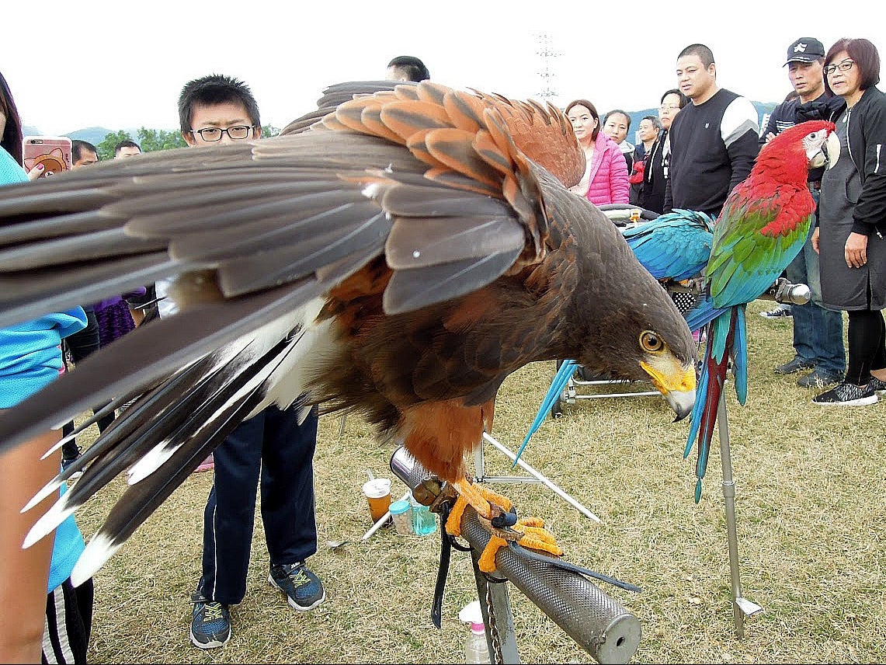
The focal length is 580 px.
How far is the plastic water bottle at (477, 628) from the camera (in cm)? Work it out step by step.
Opposite edges: (468, 603), (478, 663)
True span ≈ 19.0 cm
Span in pixels = √((478 − 468)² + (663 − 603)²) = 61 px
Depth = focal length × true span / span in pixels = 580 × 19.0 / 61 = 180.7 cm
